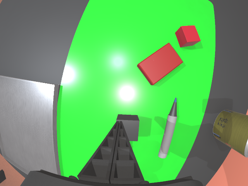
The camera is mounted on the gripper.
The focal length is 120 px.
**Depth to the cube at (130, 125), please. Roughly is fine.**
174 millimetres

**Judging by depth only, is the block at (159, 63) nearer to the viewer than the tray at (29, 124)?**
yes

**Is the can at (232, 130) further back in the scene than the surface at (174, 17)?**
no

**Depth to the surface at (154, 88), please. Roughly is fine.**
204 millimetres

**Report the depth value at the marker at (168, 131). Roughly is fine.**
191 millimetres

**Is the separation between the surface at (89, 86) and the camera under 300 millimetres?**
yes

